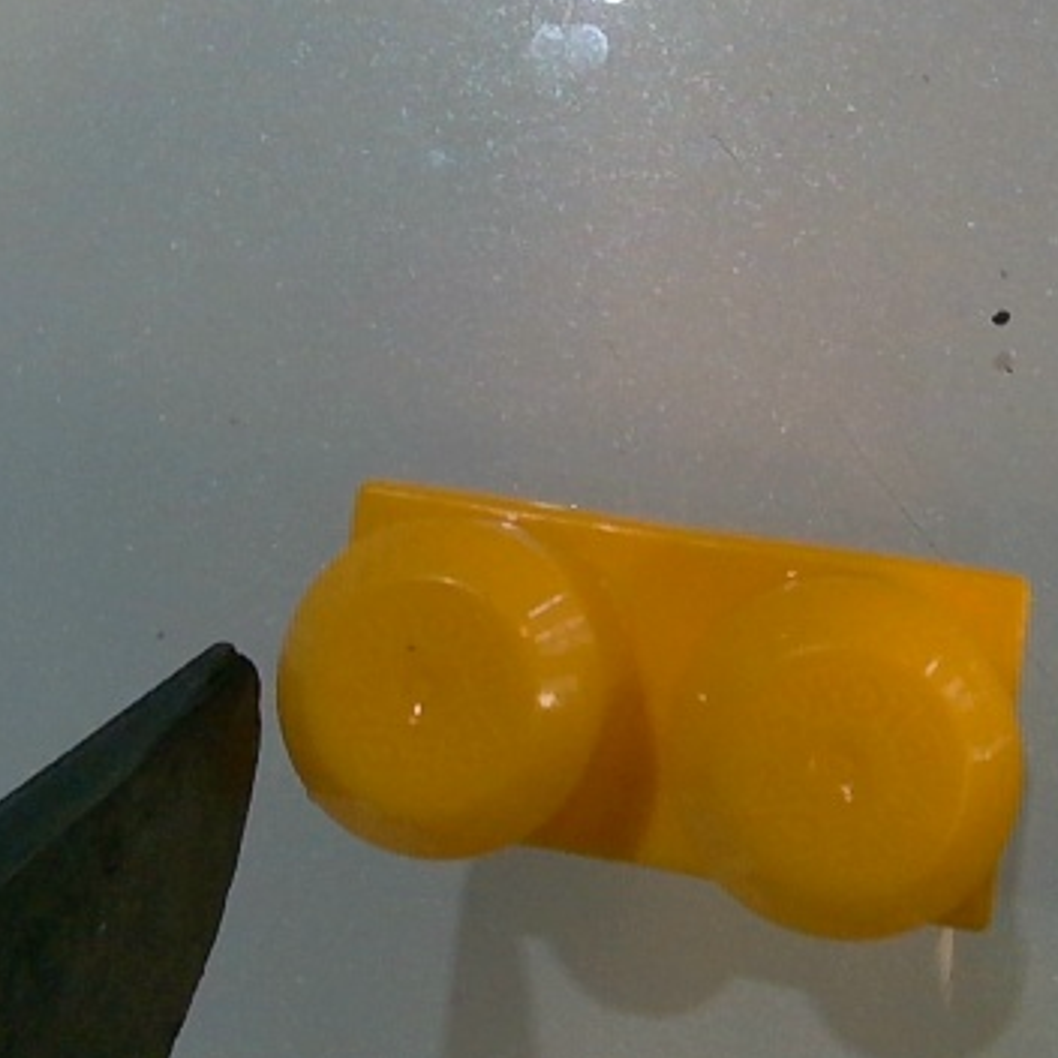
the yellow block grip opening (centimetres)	2.8
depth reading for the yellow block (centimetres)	10.0
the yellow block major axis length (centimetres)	5.7
